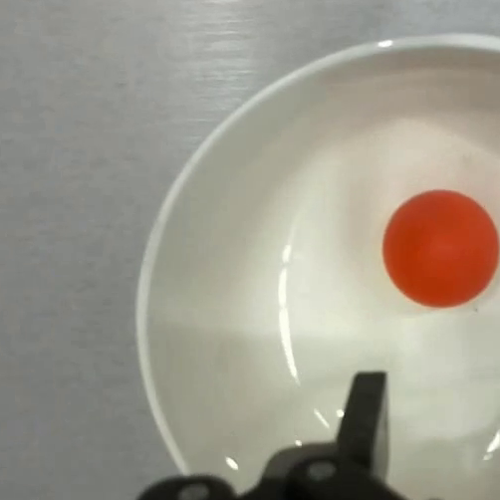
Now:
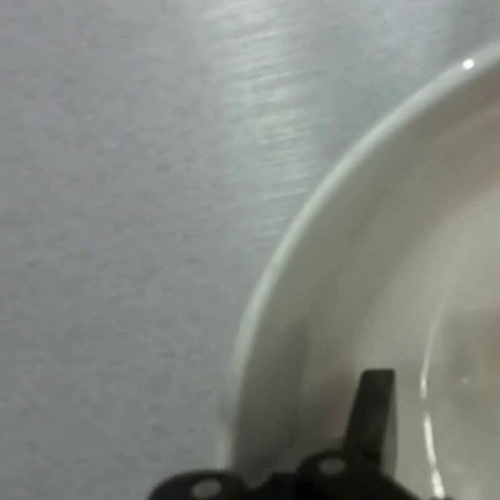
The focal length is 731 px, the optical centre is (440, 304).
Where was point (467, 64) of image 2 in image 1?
[322, 56]
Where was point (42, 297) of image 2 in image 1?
[11, 168]
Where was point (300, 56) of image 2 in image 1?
[232, 21]
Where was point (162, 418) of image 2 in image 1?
[94, 274]
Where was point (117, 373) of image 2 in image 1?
[62, 234]
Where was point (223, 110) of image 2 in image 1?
[170, 50]
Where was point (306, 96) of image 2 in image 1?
[233, 50]
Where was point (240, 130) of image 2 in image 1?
[181, 67]
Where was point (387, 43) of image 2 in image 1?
[296, 23]
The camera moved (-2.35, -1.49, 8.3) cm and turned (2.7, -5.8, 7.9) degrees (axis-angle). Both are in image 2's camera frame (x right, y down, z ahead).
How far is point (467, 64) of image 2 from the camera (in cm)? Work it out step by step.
In image 1: (322, 56)
Lens distortion: small
Corrected for the turn = (322, 56) rotated by (-2.7, 5.8, -7.9) degrees = (368, 110)
Parallax in x = 368 − 467 = -99 px
Pixels from centre = 368 − 440 = -72 px
Depth = (focal length × move right − pixels from centre × move ahead) / parallax = (731 × (-2.35) − (-72) × 8.3) / (-99) = (-1717.85 − (-597.6)) / (-99) = -1120.25 / (-99) = 11.3 cm
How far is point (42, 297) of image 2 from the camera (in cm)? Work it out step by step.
In image 1: (11, 168)
Lens distortion: small
Corrected for the turn = (11, 168) rotated by (-2.7, 5.8, -7.9) degrees = (96, 261)
Parallax in x = 96 − 42 = 54 px
Pixels from centre = 96 − 440 = -344 px
Depth = (focal length × move right − pixels from centre × move ahead) / parallax = (731 × (-2.35) − (-344) × 8.3) / 54 = (-1717.85 − (-2855.2)) / 54 = 1137.35 / 54 = 21.1 cm
